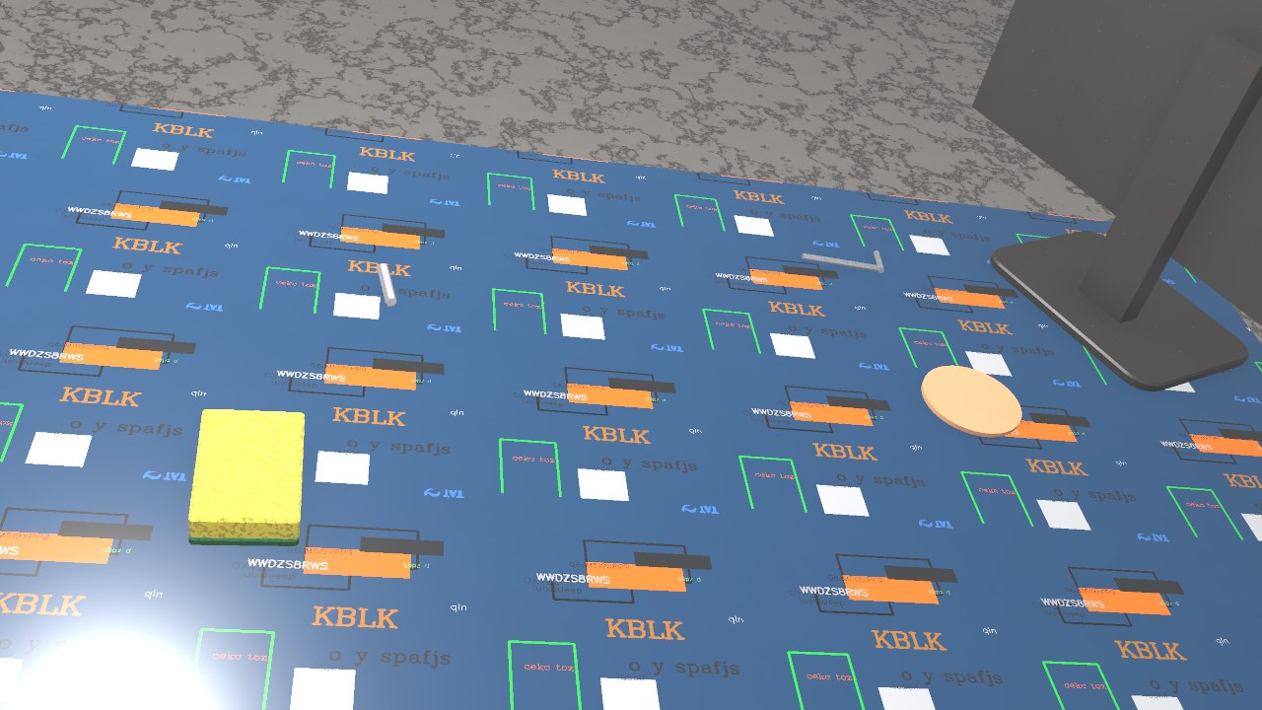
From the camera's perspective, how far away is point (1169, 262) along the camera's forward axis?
1359 millimetres

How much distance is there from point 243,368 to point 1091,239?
0.872 meters

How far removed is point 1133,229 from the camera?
1.192 meters

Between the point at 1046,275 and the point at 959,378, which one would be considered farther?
the point at 1046,275

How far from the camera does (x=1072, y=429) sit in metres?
1.096

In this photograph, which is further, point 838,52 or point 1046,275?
point 838,52

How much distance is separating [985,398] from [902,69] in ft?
9.382

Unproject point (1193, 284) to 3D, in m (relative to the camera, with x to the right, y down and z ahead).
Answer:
(0.582, -0.073, 1.333)

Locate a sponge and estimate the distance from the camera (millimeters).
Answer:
(247,478), 833 millimeters

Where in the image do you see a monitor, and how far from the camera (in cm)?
[1149,159], 116.5 cm

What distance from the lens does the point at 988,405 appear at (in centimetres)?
109.1

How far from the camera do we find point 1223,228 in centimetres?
114.4

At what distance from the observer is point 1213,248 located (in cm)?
115.6

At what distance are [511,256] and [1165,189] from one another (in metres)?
0.588

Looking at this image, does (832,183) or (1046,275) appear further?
(832,183)

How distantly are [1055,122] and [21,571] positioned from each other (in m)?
1.001

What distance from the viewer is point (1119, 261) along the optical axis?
121.2 centimetres

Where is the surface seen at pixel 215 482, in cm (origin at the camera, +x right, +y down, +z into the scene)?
(-26.6, 8.2, 82.5)

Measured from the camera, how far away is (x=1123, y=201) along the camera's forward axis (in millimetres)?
1196
